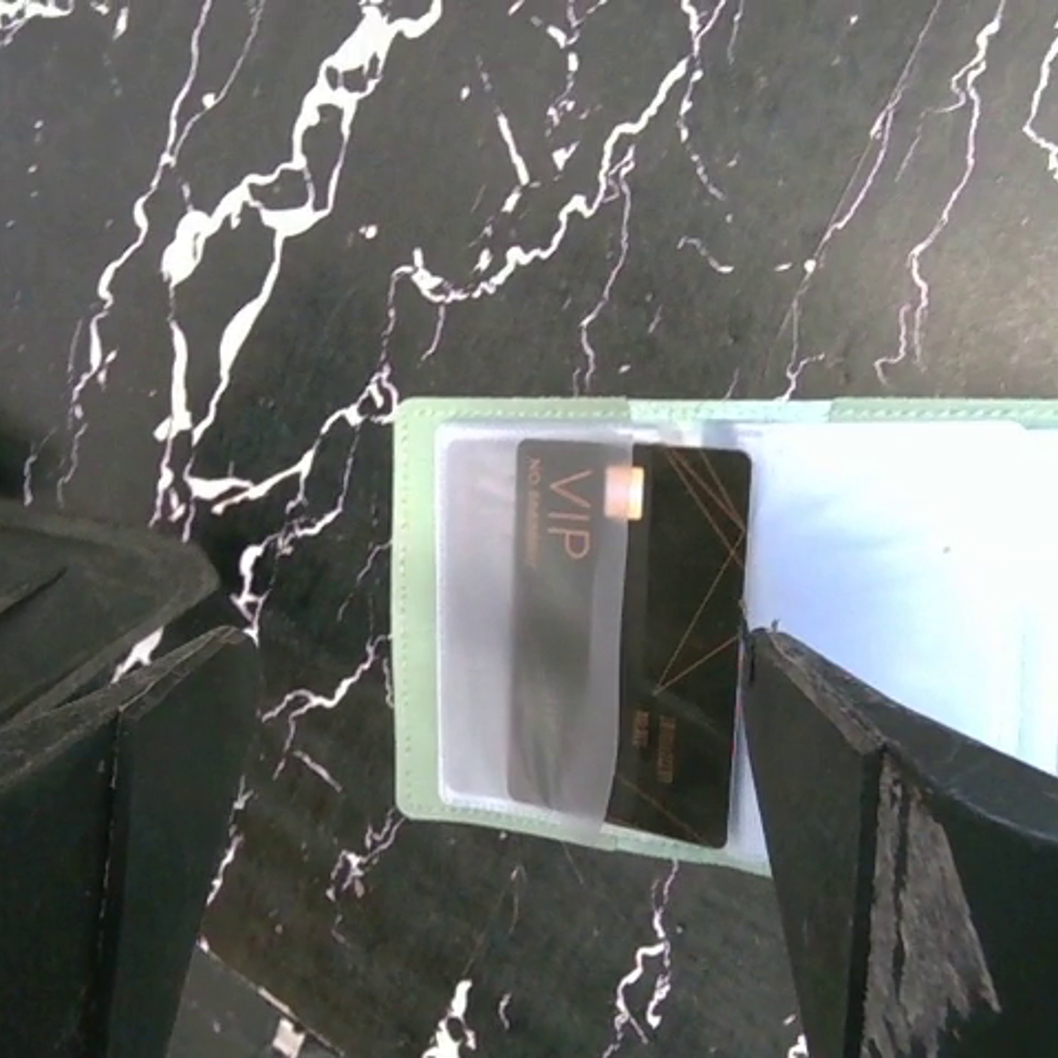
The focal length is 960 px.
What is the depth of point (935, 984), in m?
0.08
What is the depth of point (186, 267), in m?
0.26
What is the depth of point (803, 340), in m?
0.20
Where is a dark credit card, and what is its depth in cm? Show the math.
Pixel: (682, 627)
Edge pixels: (666, 835), (695, 448)
Size in pixels = √((695 - 666)² + (835 - 448)²) = 388 px
Physical size ≈ 8.3 cm
Distance from the camera = focal length × physical size / size in pixels = 960 × 8.3 / 388 = 20.5 cm
